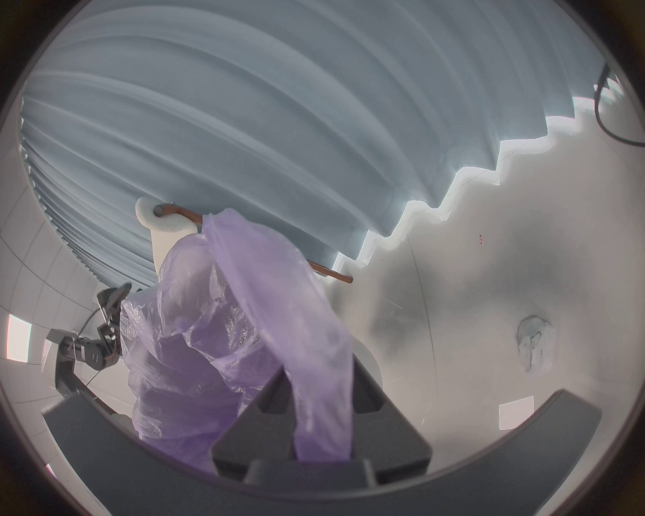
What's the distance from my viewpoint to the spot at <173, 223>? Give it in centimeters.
36.2cm

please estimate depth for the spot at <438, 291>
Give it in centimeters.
44.6cm

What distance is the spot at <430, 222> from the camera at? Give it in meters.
0.562m

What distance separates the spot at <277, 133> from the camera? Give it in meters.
0.385m

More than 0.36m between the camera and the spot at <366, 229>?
Yes

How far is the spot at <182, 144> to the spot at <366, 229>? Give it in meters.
0.772m

